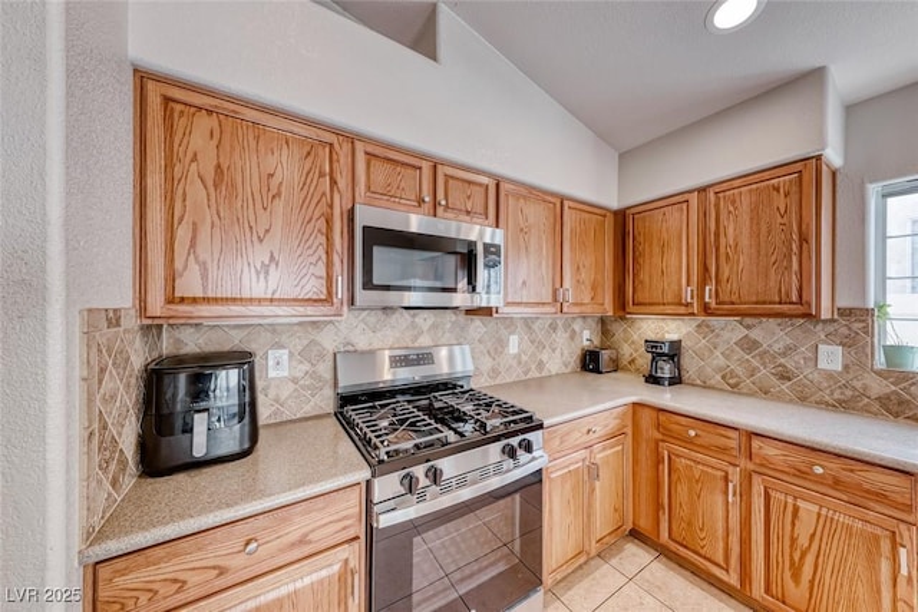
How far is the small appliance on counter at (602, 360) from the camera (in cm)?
262.9
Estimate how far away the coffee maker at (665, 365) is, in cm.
229.1
